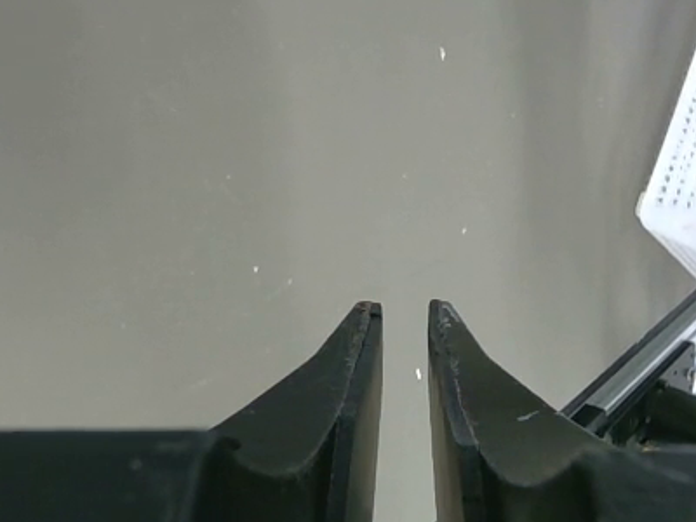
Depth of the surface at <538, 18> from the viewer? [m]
Close to 0.412 metres.

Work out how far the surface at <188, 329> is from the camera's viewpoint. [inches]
I'd estimate 11.7 inches.

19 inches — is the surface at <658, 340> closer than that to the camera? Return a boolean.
False

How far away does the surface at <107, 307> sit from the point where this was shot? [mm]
271 millimetres, roughly.

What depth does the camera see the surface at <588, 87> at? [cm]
Somewhere near 47.0 centimetres.

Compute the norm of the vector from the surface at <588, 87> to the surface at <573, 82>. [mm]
It comes to 23 millimetres.

